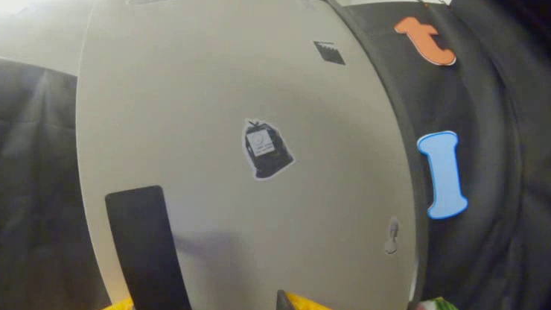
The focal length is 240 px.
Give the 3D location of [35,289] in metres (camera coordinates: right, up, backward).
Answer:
(-0.664, -0.403, -0.320)

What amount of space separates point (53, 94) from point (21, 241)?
0.598m

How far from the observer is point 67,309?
0.385 metres

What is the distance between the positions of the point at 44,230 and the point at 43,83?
60.4 cm

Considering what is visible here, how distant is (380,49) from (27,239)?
1.290 m

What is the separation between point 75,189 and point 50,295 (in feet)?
1.401

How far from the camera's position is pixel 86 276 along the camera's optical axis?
1.717 feet

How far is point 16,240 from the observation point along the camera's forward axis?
13.26 inches

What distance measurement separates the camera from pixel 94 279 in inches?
21.64

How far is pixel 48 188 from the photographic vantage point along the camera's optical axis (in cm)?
50.5

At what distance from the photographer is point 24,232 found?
373mm

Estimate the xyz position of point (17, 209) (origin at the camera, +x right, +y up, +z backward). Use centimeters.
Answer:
(-70.8, -12.8, -37.4)

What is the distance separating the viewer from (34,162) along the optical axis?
47.6 centimetres

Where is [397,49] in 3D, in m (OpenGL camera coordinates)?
(0.430, 0.425, -0.674)

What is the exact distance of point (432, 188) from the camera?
64.1 cm

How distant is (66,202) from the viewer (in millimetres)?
562
